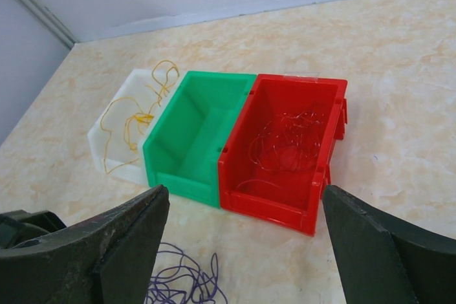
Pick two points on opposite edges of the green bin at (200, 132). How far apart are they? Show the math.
Physical span ≈ 18.4 cm
Edges: (175, 194), (210, 71)
Span in the image = sqrt((210 - 175)^2 + (194 - 71)^2) = 128 px
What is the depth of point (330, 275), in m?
0.302
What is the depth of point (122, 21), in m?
0.741
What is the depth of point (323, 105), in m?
0.370
